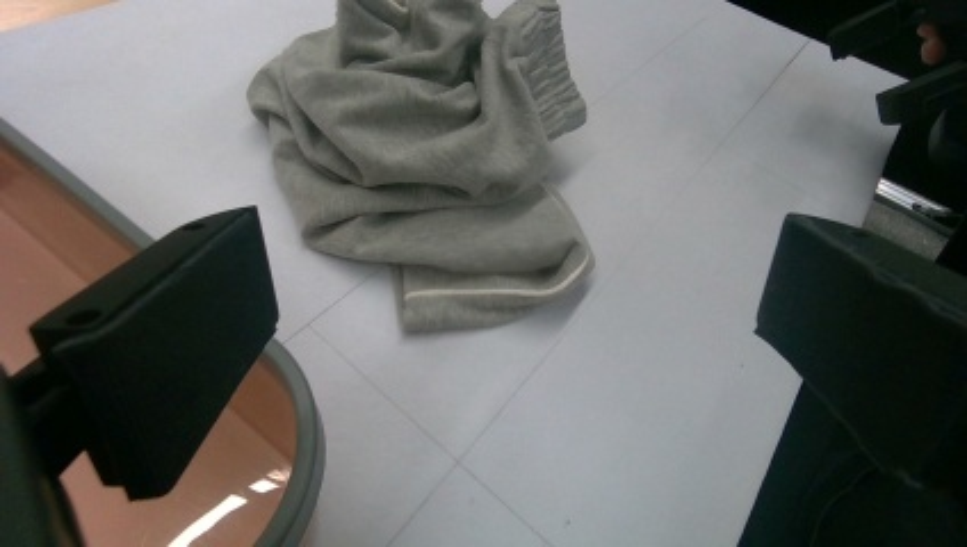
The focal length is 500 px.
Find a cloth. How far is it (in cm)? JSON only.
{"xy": [413, 103], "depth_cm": 23.0}
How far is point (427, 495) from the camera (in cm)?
19.3
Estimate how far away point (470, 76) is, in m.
0.254
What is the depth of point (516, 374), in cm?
23.0
